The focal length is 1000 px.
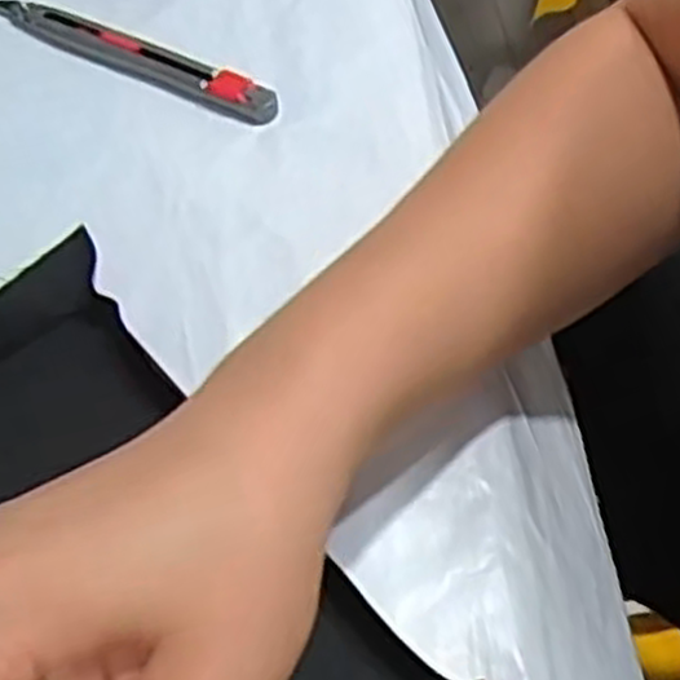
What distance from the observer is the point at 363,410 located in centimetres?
25.3

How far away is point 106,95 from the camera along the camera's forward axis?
0.436m

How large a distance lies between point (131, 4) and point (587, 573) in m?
0.329

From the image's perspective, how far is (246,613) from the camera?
0.701 feet

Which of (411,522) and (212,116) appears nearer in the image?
(411,522)

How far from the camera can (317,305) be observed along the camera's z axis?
0.277 meters

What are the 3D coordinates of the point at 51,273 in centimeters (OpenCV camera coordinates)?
(-9.4, -2.3, 33.5)

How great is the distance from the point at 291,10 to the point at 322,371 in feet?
0.886

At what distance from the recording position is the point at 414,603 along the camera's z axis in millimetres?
304

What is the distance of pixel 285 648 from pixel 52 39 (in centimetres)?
33.6

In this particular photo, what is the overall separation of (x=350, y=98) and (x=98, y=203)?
0.377ft

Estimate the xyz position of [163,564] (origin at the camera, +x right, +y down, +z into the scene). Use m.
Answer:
(-0.035, 0.044, 0.208)

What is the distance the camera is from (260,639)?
21.4 centimetres

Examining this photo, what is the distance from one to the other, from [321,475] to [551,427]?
0.519ft

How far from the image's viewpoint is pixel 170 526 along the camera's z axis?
212 mm

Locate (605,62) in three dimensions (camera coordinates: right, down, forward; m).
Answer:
(0.091, -0.095, 0.330)

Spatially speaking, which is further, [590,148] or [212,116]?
[212,116]

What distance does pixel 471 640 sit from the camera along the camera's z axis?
0.978 ft

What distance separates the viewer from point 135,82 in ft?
1.432

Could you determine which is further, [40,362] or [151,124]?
[151,124]

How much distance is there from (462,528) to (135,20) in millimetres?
289
